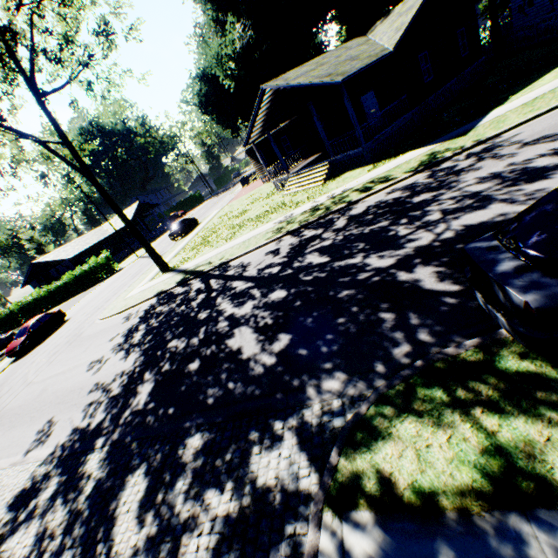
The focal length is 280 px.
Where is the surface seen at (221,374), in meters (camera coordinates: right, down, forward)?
(-1.36, 2.27, 6.63)

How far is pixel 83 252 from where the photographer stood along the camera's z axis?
4425 centimetres

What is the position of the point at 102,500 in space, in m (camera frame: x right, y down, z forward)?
(-3.29, 4.12, 5.20)

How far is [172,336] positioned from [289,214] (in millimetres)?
9144

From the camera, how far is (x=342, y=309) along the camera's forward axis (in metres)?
6.37

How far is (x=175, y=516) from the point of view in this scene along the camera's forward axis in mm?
4199

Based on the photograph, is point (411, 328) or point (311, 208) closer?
point (411, 328)

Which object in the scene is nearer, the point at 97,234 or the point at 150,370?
the point at 150,370

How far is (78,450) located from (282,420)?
597 cm

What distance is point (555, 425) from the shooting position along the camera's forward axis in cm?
288

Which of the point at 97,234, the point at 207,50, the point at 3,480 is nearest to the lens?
the point at 3,480

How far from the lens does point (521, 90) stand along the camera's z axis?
43.1 ft

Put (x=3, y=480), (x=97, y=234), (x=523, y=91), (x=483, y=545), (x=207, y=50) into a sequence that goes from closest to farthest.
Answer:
(x=483, y=545), (x=3, y=480), (x=523, y=91), (x=207, y=50), (x=97, y=234)

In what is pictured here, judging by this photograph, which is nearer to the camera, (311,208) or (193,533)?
(193,533)

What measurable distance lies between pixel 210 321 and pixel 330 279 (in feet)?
14.2

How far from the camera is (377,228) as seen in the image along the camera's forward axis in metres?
8.82

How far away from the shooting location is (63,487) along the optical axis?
239 inches

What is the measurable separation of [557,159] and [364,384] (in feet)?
25.4

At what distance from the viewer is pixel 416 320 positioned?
5047 mm

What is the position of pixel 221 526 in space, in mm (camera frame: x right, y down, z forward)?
(-769, 3329, 3758)

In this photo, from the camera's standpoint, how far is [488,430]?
3.13 m

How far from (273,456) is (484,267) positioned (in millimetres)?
4030

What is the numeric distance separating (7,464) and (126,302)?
10720mm
